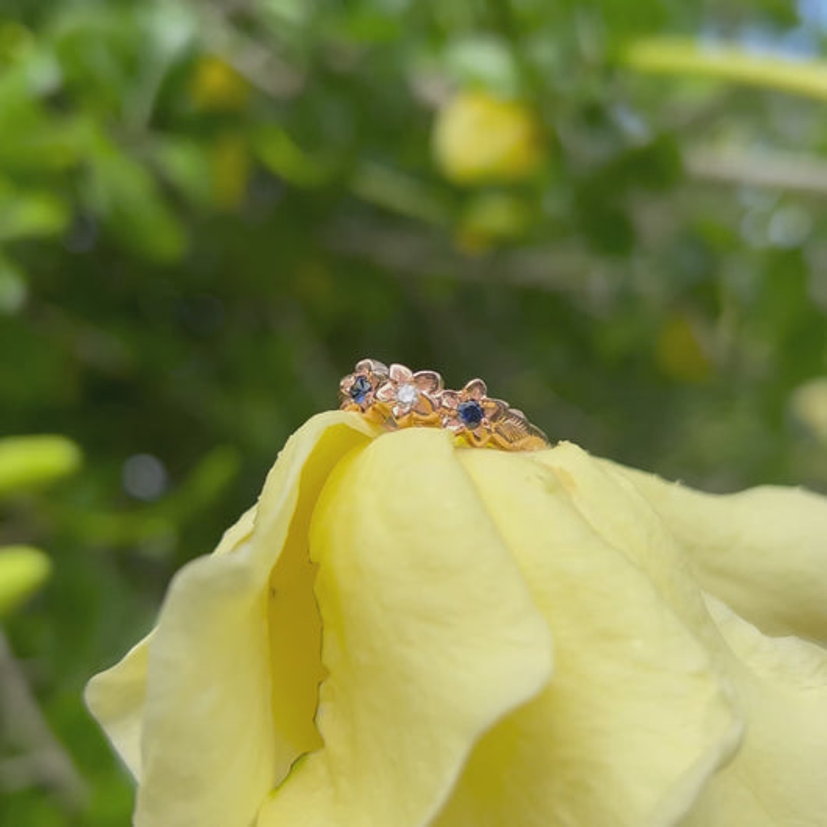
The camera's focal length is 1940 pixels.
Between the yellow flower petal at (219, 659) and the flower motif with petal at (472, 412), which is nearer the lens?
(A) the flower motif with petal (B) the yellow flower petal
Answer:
B
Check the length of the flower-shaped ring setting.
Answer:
1.9 centimeters
